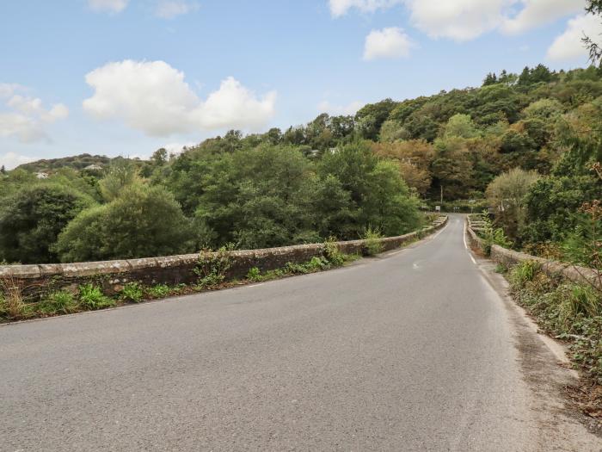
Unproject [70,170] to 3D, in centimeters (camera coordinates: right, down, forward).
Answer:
(-4959, -1182, 7619)

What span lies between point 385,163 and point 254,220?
14.7 m

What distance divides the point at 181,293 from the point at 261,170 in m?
26.5

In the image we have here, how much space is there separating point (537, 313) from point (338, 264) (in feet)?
26.9

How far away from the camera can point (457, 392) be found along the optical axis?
330 cm

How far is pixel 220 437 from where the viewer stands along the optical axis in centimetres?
242

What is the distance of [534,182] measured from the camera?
24.2m

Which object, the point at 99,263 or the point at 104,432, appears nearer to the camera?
the point at 104,432

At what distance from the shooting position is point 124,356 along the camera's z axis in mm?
3852

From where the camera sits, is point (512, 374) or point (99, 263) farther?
point (99, 263)

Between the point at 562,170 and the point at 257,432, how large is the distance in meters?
31.2

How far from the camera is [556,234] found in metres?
18.6

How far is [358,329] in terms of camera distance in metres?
5.27

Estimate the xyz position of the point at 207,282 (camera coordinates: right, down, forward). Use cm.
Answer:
(-227, 138, 864)

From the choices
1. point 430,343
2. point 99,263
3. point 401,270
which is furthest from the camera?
point 401,270

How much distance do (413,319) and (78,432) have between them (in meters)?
4.94

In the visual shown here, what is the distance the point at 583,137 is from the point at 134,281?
12.0 m

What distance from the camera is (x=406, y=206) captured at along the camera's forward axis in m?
37.2

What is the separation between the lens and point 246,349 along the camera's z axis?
419cm

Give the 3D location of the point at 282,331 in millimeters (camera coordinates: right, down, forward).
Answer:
(-260, 1490, 4996)

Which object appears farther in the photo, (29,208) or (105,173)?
(105,173)

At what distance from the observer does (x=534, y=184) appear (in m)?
23.8

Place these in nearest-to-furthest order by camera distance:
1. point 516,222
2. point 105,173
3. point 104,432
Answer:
1. point 104,432
2. point 516,222
3. point 105,173
